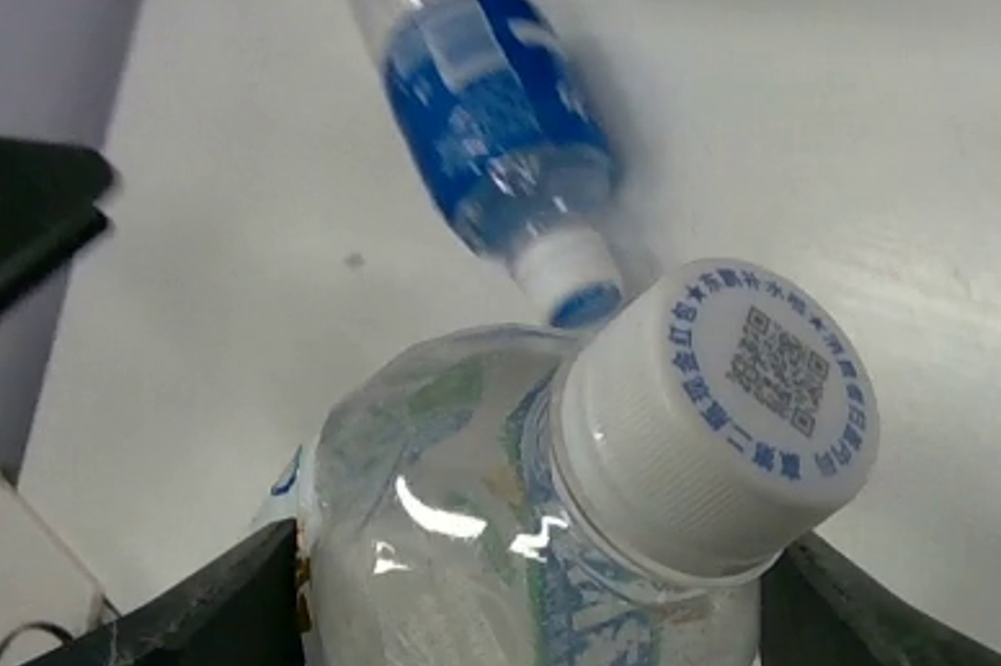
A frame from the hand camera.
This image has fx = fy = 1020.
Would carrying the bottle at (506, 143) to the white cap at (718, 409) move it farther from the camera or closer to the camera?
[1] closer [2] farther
1
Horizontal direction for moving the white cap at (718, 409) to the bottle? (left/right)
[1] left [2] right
1
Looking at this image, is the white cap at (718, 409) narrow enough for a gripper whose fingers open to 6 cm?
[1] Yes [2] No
1
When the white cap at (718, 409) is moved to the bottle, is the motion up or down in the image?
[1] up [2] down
1
